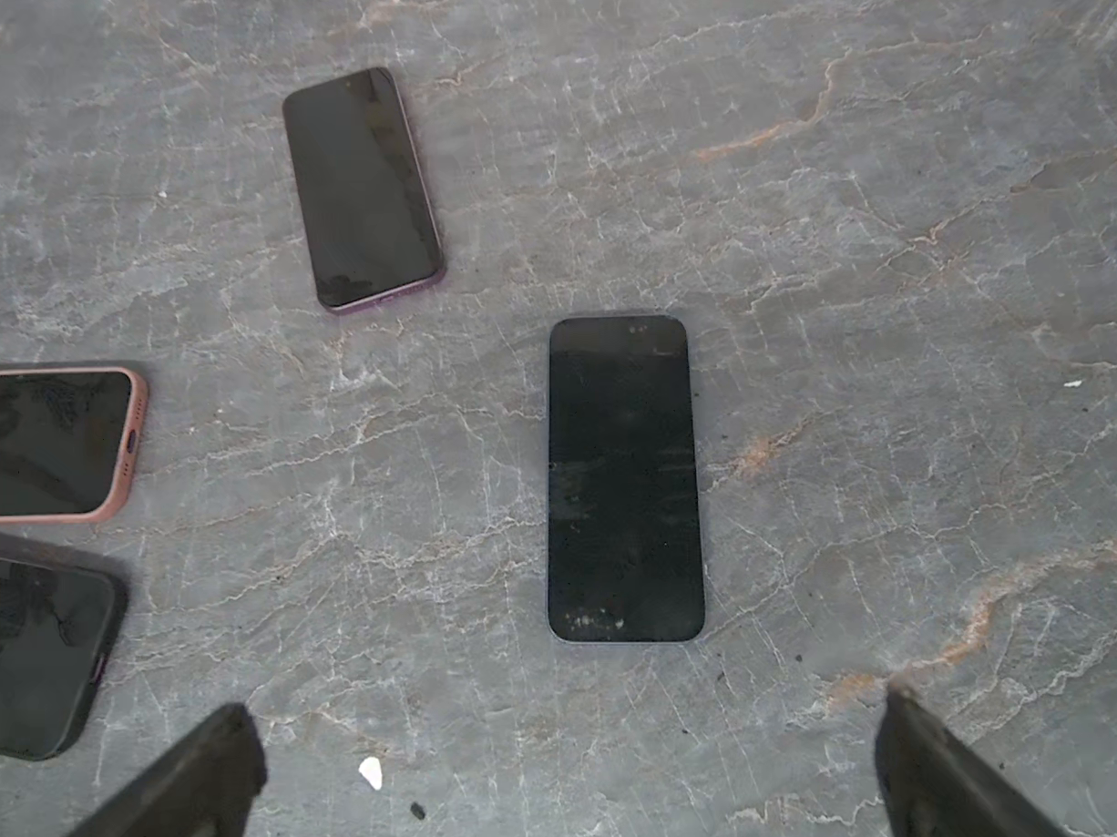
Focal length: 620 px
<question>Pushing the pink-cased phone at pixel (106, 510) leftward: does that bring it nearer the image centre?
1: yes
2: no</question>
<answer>2</answer>
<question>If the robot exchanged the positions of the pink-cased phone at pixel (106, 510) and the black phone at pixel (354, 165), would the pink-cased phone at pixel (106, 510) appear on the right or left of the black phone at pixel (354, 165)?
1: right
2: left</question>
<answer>1</answer>
